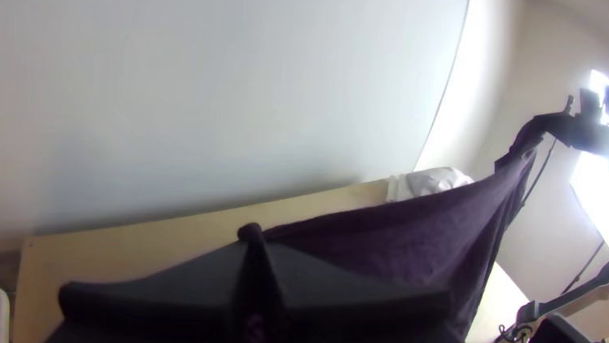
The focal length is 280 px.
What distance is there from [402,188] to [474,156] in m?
1.37

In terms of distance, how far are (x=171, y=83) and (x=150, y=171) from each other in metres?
0.23

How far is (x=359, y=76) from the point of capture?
79.8cm

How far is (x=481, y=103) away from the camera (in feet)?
4.67

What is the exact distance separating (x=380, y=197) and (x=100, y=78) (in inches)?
32.64

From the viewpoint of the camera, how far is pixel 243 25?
538 millimetres

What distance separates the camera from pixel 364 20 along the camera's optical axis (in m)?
0.69

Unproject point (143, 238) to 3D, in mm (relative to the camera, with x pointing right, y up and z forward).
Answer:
(-339, -146, 508)

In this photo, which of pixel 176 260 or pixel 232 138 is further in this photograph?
pixel 232 138

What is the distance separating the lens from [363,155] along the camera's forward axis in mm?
1017

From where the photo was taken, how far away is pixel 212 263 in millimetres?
66

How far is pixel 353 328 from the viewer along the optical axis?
1.58 inches

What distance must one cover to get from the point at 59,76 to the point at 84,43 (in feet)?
0.29

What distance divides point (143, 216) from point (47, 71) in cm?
45.9

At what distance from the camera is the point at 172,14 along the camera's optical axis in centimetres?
44.3

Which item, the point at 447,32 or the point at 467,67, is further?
the point at 467,67

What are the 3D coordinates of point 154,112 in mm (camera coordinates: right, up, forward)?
(-323, 133, 534)

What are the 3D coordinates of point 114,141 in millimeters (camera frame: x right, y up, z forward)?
(-418, 70, 510)

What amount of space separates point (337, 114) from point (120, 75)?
0.61 m

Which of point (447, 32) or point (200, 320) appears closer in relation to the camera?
point (200, 320)

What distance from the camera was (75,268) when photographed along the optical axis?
1.261 feet

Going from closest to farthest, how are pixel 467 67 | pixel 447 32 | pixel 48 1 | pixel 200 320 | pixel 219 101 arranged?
1. pixel 200 320
2. pixel 48 1
3. pixel 219 101
4. pixel 447 32
5. pixel 467 67

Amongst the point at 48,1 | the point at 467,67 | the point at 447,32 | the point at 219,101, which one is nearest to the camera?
the point at 48,1
